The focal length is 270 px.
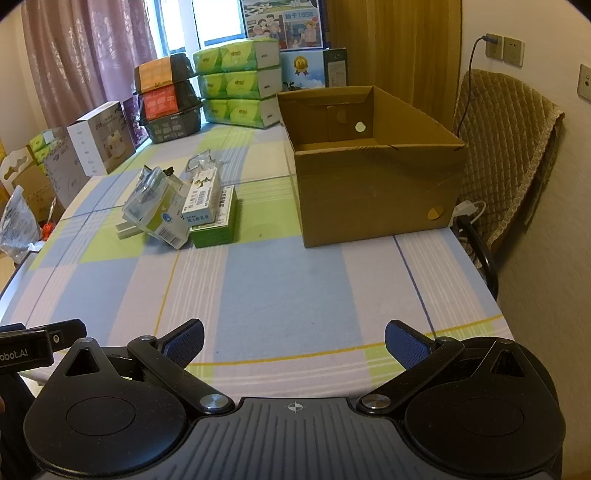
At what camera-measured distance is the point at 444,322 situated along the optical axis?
10.00 inches

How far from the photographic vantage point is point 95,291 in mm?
333

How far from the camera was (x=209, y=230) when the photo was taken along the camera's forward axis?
359 mm

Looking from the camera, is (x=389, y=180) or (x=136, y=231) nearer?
(x=389, y=180)

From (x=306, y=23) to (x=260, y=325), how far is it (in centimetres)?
73.7

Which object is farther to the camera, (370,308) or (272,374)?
(370,308)

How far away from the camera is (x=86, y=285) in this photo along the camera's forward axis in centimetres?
34.2

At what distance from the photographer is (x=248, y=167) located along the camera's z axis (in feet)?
1.768

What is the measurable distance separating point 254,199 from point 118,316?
28.0 centimetres

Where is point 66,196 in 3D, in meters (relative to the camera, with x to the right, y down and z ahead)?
(-1.141, -0.294, 1.012)

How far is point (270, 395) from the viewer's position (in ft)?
0.737

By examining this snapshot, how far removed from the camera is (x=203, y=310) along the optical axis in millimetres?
298

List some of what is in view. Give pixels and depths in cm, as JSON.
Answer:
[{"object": "open cardboard box", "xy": [373, 192], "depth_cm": 30.2}]

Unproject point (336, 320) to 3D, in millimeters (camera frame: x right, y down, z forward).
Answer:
(43, 66, 275)

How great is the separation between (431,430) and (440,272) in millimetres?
297

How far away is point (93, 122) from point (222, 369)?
71.1 cm

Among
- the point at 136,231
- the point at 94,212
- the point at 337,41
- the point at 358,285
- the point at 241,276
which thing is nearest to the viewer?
the point at 358,285

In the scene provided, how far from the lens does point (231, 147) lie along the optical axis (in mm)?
623
